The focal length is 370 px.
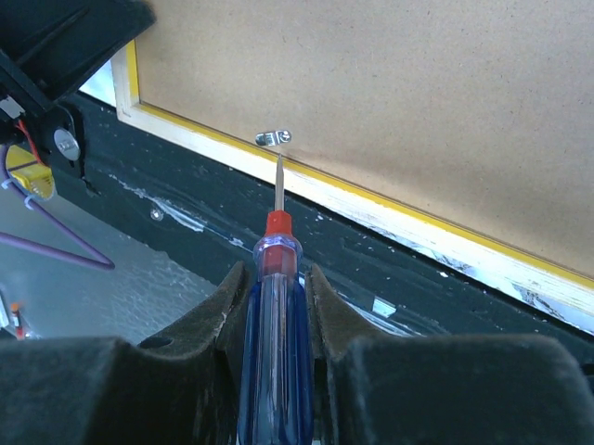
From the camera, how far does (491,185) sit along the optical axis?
18.2cm

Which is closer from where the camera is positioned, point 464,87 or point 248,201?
point 464,87

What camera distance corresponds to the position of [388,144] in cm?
19.4

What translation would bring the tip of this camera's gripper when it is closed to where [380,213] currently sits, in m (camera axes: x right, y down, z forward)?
(0.052, -0.026, 0.060)

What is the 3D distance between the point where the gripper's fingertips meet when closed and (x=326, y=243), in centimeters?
11.3

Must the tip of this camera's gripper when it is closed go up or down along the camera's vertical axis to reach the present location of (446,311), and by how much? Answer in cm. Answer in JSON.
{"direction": "down", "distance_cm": 3.8}

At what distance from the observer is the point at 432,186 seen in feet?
0.64

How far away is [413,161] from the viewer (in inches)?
7.59

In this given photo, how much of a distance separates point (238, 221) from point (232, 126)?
0.08 metres

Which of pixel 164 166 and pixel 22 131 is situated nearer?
pixel 164 166

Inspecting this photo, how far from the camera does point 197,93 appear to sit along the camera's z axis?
0.753ft

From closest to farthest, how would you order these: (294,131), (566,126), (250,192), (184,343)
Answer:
(184,343), (566,126), (294,131), (250,192)

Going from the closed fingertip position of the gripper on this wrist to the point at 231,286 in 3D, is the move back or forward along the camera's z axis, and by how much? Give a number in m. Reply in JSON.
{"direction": "back", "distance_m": 0.037}

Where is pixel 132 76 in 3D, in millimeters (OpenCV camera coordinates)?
(-112, -100, 241)

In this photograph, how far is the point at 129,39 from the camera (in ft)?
0.68

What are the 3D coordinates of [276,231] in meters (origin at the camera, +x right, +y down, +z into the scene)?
(-0.010, 0.003, 0.148)

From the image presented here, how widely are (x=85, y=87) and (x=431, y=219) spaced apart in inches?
10.93

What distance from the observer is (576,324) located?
20.6cm

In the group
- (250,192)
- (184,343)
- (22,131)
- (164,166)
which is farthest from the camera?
(22,131)

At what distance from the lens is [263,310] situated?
0.12 m

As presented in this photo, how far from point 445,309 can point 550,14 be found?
0.565 feet

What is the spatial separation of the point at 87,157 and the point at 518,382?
0.37 metres

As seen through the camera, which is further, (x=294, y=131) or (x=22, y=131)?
(x=22, y=131)

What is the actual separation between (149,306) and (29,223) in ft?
0.61

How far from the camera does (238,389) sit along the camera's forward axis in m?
0.09

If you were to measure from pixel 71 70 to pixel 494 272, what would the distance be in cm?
25.3

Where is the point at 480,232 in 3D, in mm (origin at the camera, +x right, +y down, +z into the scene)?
(98, 4, 196)
